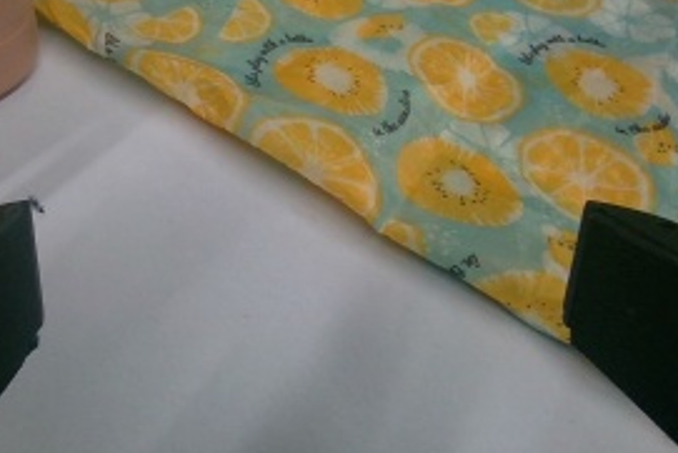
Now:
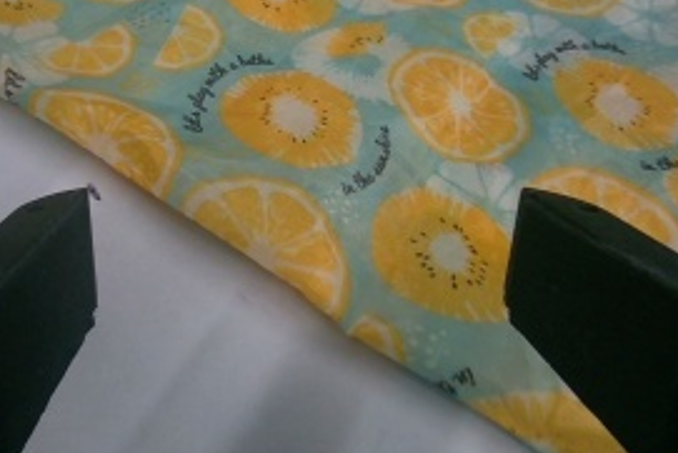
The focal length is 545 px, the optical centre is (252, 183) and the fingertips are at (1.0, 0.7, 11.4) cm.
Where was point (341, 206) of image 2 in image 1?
[373, 143]
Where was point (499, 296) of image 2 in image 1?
[498, 211]
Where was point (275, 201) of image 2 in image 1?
[322, 134]
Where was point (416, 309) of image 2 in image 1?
[433, 216]
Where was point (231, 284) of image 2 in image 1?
[284, 196]
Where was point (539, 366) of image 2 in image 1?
[528, 255]
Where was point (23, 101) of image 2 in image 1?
[120, 57]
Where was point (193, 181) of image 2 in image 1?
[259, 116]
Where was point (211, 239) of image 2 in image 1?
[271, 162]
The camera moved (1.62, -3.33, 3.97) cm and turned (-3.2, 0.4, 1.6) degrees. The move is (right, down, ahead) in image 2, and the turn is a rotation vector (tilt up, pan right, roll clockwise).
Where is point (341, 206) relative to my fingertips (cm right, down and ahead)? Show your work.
Same point in image 1: (373, 143)
Lens distortion: small
Without the rotation = (373, 143) rotated by (3.2, -0.4, -1.6) degrees = (368, 109)
Shift in y = 109 - 206 = -97 px
Pixels from centre = 109 - 183 = -74 px
Depth = (focal length * move down - pixels from centre * move ahead) / shift = (545 * (-3.33) - (-74) * 3.97) / (-97) = (-1814.85 - (-293.78)) / (-97) = -1521.07 / (-97) = 15.7 cm
Right of the camera = (x - centre x) * depth / focal length = (341 - 252) * 15.7 / 545 = 2.6 cm
Down from the camera = (y - centre y) * depth / focal length = (206 - 183) * 15.7 / 545 = 0.7 cm
From the fingertips = (right, down, depth) - fingertips = (2.6, 0.7, 15.7) - (1.0, 0.7, 11.4) = (1.6, 0.0, 4.3) cm
Between the fingers? no
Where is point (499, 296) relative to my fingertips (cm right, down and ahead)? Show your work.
Same point in image 1: (498, 211)
Lens distortion: small
Without the rotation = (498, 211) rotated by (3.2, -0.4, -1.6) degrees = (493, 174)
Shift in y = 174 - 296 = -122 px
Pixels from centre = 174 - 183 = -9 px
Depth = (focal length * move down - pixels from centre * move ahead) / shift = (545 * (-3.33) - (-9) * 3.97) / (-122) = (-1814.85 - (-35.73)) / (-122) = -1779.12 / (-122) = 14.6 cm
Right of the camera = (x - centre x) * depth / focal length = (499 - 252) * 14.6 / 545 = 6.6 cm
Down from the camera = (y - centre y) * depth / focal length = (296 - 183) * 14.6 / 545 = 3.0 cm
From the fingertips = (right, down, depth) - fingertips = (6.6, 3.0, 14.6) - (1.0, 0.7, 11.4) = (5.6, 2.3, 3.2) cm
Between the fingers? no
